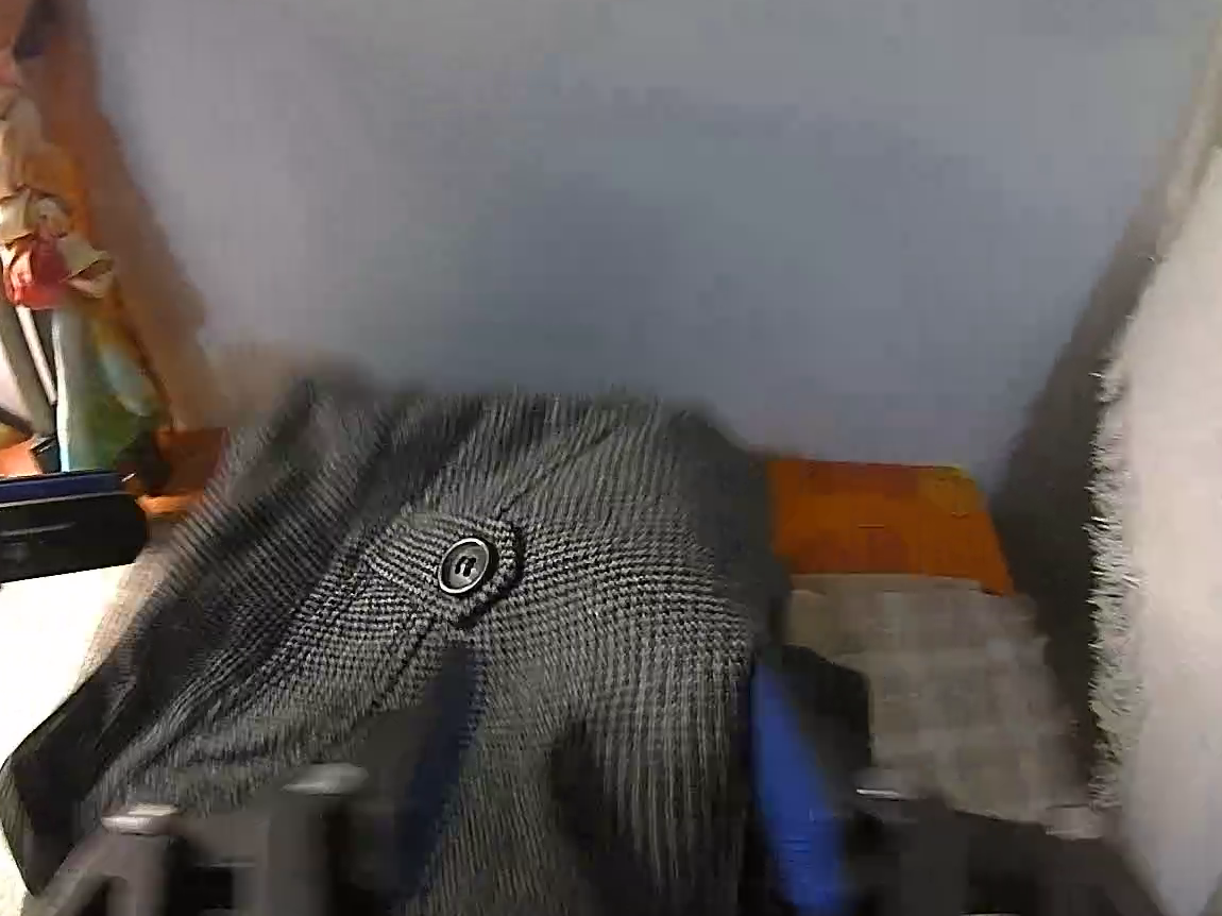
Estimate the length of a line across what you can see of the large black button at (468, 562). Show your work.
Actual span ~ 1.8 cm
Endpoints: (442, 589), (488, 543)
Span in pixels = sqrt((488 - 442)**2 + (589 - 543)**2) = 65 px
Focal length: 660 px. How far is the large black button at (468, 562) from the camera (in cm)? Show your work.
Distance from the camera = focal length * actual span / span in pixels = 660 * 1.8 / 65 = 18.3 cm
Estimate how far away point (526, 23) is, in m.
0.200
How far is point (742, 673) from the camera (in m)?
0.123
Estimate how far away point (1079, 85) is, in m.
0.186
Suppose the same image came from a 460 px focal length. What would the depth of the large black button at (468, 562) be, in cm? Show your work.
Distance from the camera = focal length * actual span / span in pixels = 460 * 1.8 / 65 = 12.7 cm
